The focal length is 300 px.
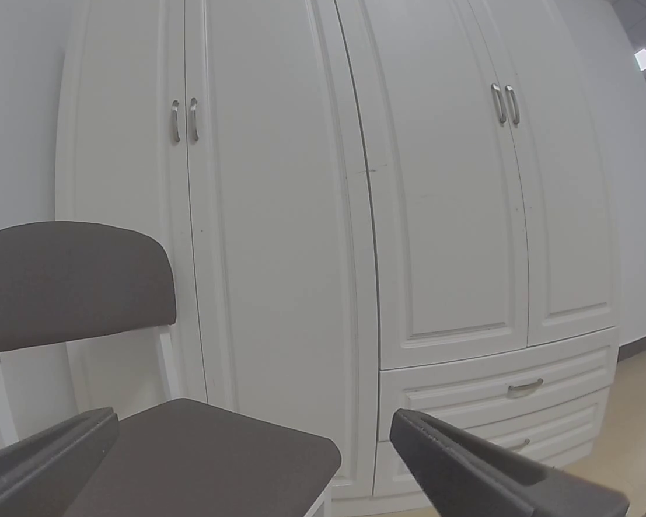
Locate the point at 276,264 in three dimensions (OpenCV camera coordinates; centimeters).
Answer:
(-9.9, 1.2, 65.0)

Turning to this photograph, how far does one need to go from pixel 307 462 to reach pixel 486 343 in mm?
539

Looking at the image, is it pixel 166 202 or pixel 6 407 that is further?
pixel 166 202

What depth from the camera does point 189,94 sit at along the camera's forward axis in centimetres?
62.5

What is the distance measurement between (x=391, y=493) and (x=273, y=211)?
0.782m

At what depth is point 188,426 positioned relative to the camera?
16.92 inches

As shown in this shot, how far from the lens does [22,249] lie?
0.315 m

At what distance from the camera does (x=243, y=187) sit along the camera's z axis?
2.103 feet

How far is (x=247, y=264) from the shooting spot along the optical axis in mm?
644

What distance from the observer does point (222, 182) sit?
2.087ft

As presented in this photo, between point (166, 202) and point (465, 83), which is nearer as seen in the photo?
point (166, 202)

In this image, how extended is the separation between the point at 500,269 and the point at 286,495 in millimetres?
660

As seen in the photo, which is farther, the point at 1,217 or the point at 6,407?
the point at 1,217

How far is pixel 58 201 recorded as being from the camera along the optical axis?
0.592 meters

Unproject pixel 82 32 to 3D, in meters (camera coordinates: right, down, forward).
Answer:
(-0.669, -0.698, 0.587)

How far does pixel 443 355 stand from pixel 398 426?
66.9 centimetres

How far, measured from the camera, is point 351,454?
67.2 centimetres

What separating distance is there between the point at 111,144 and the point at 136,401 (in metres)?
0.663

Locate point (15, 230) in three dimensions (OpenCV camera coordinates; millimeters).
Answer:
(-461, -48, 310)

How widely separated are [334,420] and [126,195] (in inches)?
28.74

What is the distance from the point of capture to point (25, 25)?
54.8 cm
